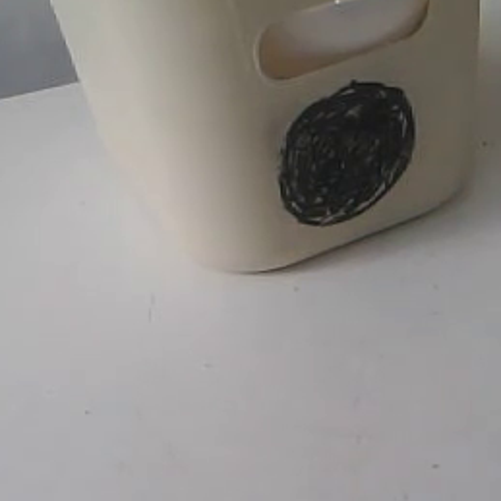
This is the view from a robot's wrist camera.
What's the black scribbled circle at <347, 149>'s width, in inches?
2.7
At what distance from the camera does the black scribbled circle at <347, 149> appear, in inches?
16.9
